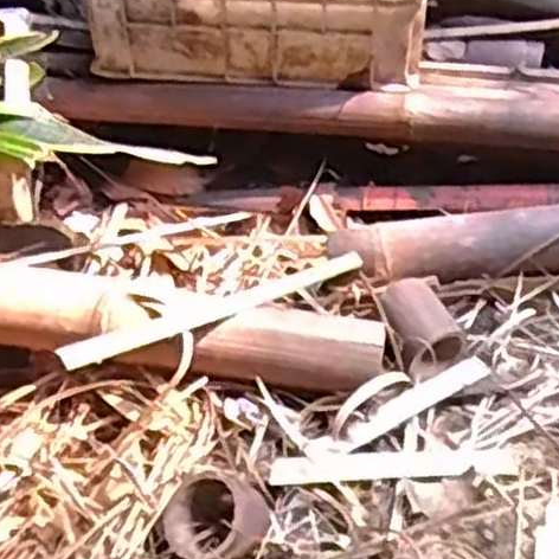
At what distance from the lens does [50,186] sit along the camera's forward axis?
117.3cm

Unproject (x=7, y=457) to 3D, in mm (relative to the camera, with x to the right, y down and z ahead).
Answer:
(-262, 171, 909)

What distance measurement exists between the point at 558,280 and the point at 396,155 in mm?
288

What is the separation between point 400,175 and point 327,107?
15.2cm

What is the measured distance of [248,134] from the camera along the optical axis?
1148mm

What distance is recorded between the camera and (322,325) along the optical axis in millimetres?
874

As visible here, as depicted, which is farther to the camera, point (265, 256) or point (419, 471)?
point (265, 256)

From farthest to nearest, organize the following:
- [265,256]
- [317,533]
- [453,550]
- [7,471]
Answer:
[265,256]
[7,471]
[317,533]
[453,550]

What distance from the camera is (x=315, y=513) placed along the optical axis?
81.8cm

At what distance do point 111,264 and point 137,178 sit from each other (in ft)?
0.58

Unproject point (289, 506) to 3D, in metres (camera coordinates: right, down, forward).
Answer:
(0.009, 0.201, 0.828)

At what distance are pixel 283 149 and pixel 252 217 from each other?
0.12 meters

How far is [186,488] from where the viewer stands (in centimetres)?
81.4

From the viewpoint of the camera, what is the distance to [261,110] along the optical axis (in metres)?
1.11

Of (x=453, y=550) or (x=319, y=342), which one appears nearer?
(x=453, y=550)

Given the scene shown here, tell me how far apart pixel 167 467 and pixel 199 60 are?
0.48m

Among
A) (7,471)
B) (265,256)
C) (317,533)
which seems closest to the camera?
(317,533)

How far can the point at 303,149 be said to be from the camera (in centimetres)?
117.8

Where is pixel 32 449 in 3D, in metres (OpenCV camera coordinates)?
(-0.241, 0.166, 0.921)

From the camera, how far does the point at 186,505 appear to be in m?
0.81

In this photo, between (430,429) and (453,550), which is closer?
(453,550)

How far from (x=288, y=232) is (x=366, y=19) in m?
0.26

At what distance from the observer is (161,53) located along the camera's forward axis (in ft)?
3.56
